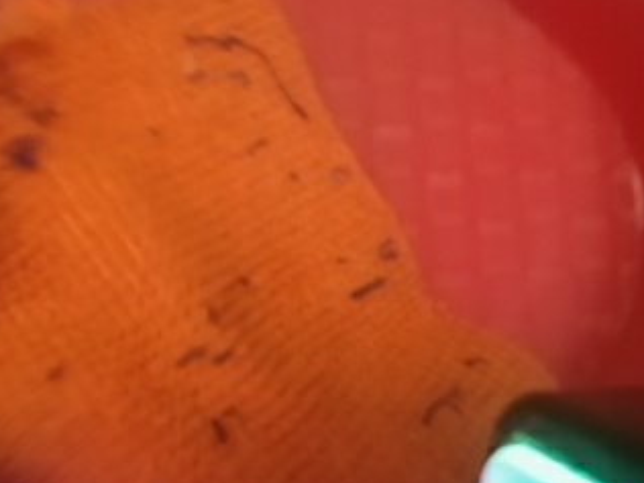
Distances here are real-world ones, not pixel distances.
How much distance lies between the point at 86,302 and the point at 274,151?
3.6 cm

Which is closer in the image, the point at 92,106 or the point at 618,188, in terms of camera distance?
the point at 92,106

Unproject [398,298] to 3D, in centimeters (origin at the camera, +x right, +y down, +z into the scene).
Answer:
(1.1, 0.8, 9.9)

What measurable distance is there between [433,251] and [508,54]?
0.120ft

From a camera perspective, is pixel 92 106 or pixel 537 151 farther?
pixel 537 151

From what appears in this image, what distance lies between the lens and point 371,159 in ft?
0.362

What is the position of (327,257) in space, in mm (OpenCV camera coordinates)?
(1, 2, 97)

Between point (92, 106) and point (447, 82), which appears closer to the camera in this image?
point (92, 106)

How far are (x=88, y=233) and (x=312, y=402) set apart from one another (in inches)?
1.35

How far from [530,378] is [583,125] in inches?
1.84

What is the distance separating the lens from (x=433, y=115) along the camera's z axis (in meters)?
0.113

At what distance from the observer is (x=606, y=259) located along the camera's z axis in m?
0.115

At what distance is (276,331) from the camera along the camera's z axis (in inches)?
3.44

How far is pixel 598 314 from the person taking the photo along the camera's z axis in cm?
11.4

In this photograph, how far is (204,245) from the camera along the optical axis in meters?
0.086

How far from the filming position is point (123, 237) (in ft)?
0.260

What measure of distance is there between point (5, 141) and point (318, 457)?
2.04 inches

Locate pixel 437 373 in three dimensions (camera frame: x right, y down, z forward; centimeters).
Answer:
(1.6, 1.8, 9.2)

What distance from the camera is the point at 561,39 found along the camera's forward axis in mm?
117

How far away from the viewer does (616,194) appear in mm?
117

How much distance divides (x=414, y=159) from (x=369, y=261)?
0.021m
